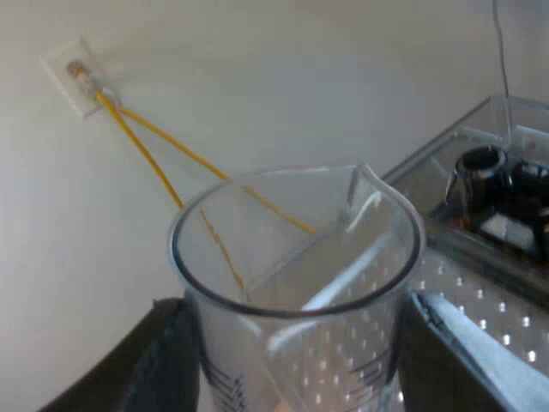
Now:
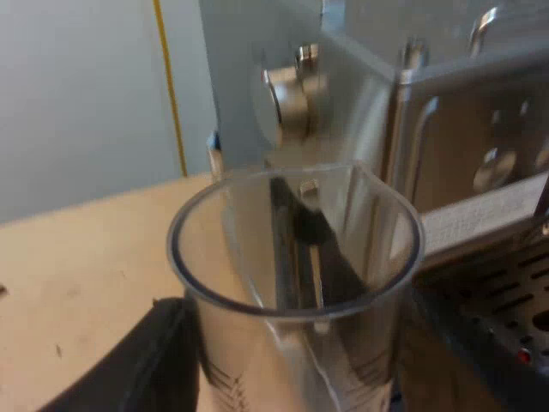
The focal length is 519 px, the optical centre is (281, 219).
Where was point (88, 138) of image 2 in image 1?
hidden
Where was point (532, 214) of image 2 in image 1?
out of view
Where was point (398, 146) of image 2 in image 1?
out of view
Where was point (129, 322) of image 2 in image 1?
out of view
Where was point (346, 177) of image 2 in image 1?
moved
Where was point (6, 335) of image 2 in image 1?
out of view
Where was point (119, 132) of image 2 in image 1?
hidden
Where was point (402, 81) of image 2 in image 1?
out of view
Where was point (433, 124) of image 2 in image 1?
out of view
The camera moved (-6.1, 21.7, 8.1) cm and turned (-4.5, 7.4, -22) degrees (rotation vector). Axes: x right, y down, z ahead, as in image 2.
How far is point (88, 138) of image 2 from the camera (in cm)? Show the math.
In image 1: hidden, so can't triangulate
Depth: about 104.4 cm
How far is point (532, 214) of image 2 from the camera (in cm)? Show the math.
In image 1: out of view, so can't triangulate
Depth: about 23.8 cm
